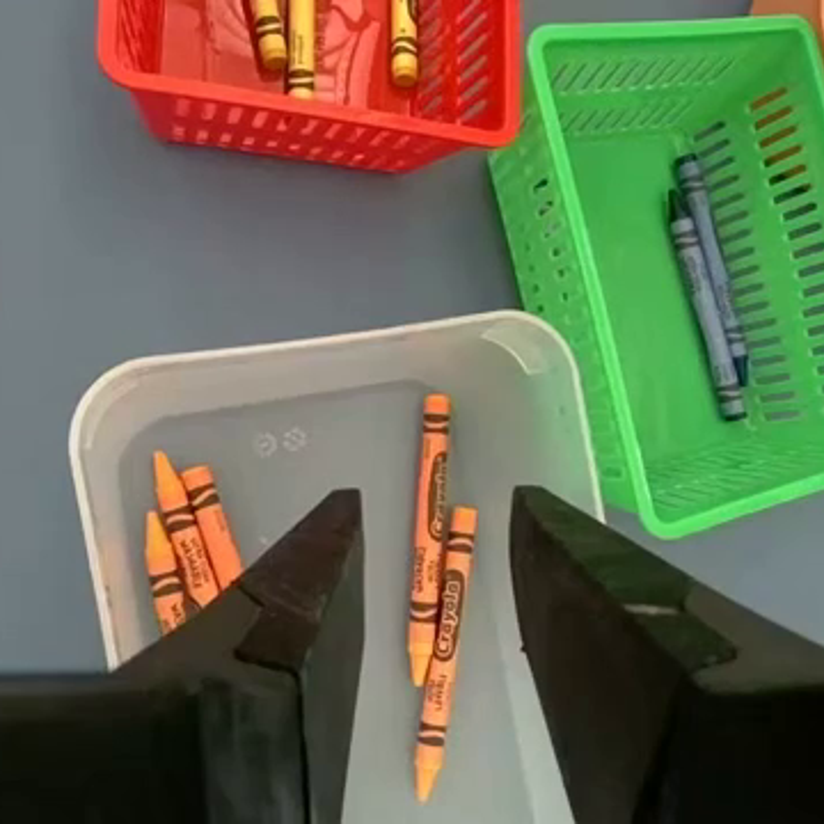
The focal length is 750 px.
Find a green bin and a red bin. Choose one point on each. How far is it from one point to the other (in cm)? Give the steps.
Green bin: at (651, 90), depth: about 25.4 cm
Red bin: at (177, 53), depth: about 23.8 cm
Offset in the image plane: about 15.9 cm
Depth offset = 25.4 - 23.8 = 1.6 cm
Total distance = sqrt(offset in the image plane^2 + depth offset^2) = sqrt(15.9^2 + 1.6^2) = 16.0 cm
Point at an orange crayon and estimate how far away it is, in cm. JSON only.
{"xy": [188, 541], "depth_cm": 21.6}
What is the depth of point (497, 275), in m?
0.266
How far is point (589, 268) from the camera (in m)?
0.209
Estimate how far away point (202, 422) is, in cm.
23.0
